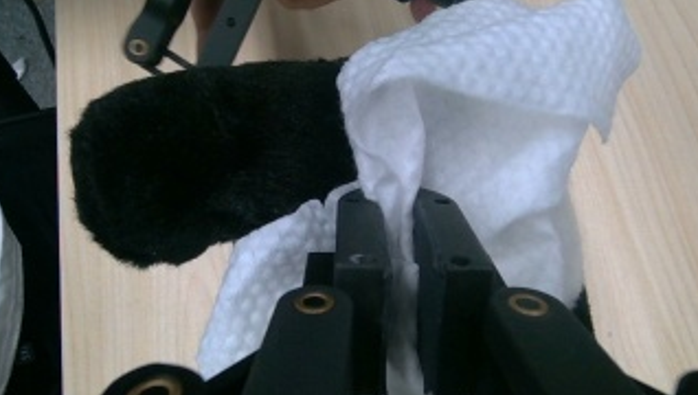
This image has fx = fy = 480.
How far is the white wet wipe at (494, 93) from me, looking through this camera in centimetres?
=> About 9.4 centimeters
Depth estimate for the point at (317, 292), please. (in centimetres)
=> About 7.2 centimeters
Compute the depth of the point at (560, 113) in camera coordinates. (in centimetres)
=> About 10.0 centimeters
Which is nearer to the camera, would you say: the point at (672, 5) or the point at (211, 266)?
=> The point at (211, 266)
